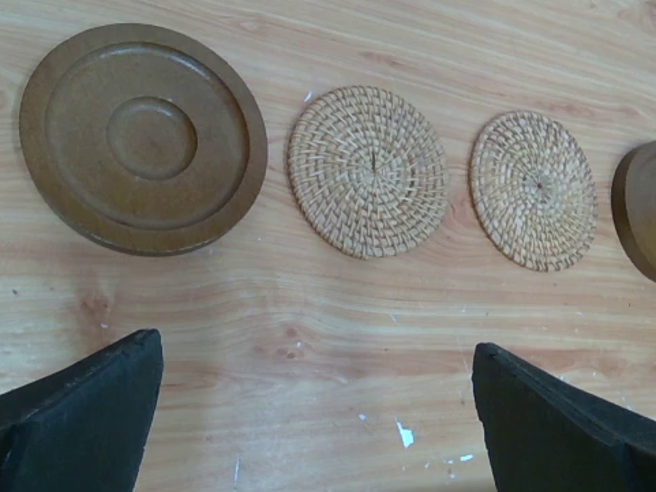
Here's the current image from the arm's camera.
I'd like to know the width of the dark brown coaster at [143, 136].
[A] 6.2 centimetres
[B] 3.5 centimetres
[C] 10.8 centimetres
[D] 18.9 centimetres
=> [C]
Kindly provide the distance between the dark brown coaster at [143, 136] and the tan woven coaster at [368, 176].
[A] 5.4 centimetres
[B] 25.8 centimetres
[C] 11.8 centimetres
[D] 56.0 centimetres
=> [C]
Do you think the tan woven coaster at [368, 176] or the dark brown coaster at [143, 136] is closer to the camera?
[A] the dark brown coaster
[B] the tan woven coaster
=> [A]
